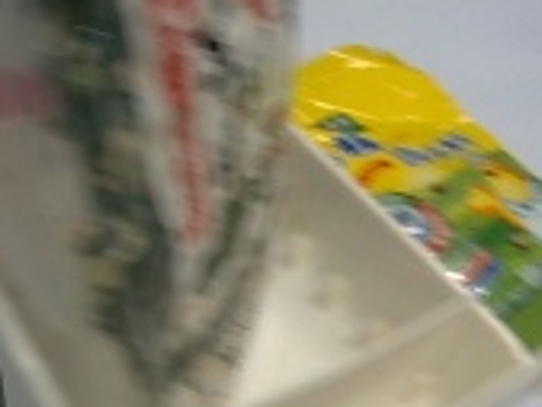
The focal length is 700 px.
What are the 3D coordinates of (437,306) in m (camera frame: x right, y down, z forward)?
(0.056, 0.035, 0.234)

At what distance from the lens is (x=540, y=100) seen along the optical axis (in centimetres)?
46.5

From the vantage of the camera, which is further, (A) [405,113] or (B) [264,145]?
(A) [405,113]

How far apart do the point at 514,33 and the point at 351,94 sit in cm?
21.8

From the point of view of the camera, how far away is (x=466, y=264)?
0.289 metres

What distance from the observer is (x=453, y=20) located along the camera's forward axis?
54.2 centimetres

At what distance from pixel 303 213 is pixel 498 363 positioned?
0.107 m

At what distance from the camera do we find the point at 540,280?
291 mm

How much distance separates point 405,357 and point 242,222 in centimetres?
7.2

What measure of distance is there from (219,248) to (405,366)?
0.081 metres

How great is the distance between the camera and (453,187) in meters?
0.330

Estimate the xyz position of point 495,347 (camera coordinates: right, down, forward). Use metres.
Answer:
(0.071, 0.046, 0.217)

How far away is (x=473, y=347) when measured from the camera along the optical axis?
223mm

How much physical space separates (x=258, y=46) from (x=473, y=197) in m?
0.182

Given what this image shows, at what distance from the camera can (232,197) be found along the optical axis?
7.16 inches

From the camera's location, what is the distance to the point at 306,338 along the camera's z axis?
0.261 meters

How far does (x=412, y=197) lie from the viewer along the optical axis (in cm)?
31.9

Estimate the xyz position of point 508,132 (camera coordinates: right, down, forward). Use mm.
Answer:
(143, -42, 426)

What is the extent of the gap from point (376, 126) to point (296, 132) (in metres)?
0.100
